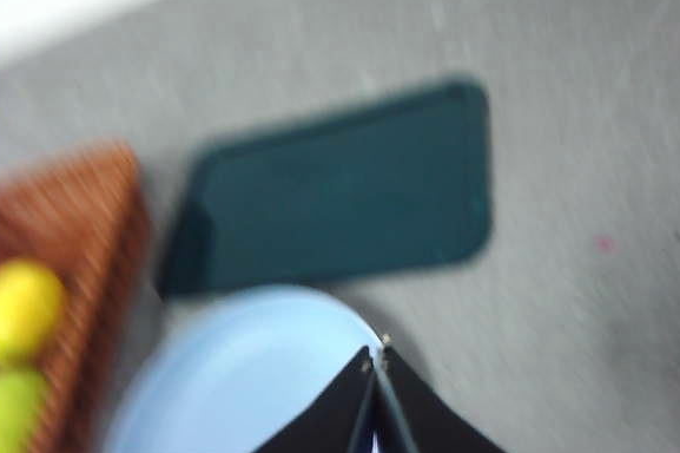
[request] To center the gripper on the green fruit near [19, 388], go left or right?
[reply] Left.
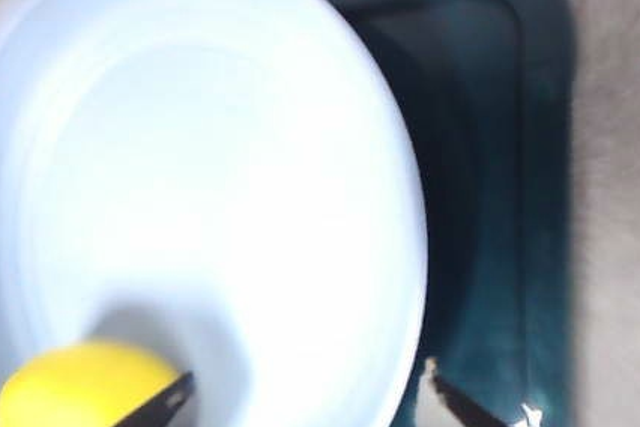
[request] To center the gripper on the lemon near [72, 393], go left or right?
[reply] Left.
